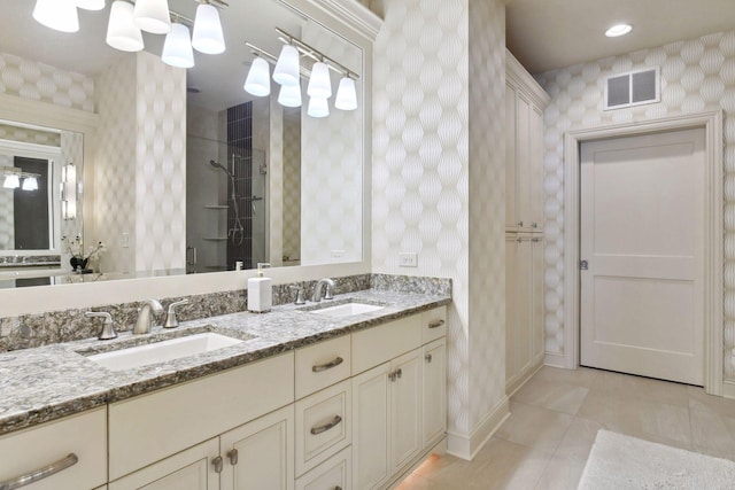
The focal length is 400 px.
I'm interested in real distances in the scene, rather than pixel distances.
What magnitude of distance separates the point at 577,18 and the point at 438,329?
245 cm

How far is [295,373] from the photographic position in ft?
4.41

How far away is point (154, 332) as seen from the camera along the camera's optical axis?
143 centimetres

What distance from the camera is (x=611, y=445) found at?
2.29 m

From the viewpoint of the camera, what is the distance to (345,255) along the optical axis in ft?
8.19

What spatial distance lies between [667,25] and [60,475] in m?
4.09

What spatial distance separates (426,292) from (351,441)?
100 centimetres

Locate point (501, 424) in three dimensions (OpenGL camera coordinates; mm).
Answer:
(850, -1138, -2568)

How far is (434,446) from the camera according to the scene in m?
2.14

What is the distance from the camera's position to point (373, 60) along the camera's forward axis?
2.62m

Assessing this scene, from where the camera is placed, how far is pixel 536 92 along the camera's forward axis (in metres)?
3.40

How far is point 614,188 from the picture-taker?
3.53m

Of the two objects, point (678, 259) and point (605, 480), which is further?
point (678, 259)

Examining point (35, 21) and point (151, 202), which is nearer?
point (35, 21)

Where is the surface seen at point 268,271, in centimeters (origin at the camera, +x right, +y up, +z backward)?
(-49, -13, -201)

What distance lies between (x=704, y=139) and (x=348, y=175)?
2833 mm

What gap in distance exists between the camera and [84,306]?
135 cm

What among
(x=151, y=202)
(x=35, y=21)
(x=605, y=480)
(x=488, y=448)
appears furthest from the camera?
(x=488, y=448)

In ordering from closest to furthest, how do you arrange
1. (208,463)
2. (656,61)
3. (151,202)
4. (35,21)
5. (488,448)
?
1. (208,463)
2. (35,21)
3. (151,202)
4. (488,448)
5. (656,61)

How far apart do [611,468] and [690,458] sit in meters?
0.47

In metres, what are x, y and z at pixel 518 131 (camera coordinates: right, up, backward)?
(1.16, 0.87, -3.10)

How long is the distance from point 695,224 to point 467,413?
8.23ft

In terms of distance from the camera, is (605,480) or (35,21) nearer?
(35,21)
